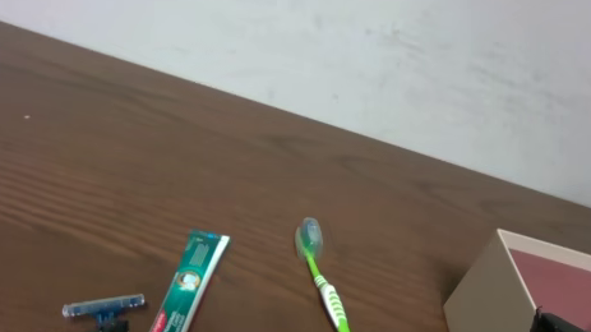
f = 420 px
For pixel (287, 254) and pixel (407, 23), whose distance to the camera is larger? pixel (407, 23)
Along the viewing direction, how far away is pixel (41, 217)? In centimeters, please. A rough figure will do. 32
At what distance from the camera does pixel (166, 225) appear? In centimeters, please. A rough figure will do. 35
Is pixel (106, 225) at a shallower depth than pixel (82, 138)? yes
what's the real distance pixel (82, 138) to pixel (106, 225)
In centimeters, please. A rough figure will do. 13
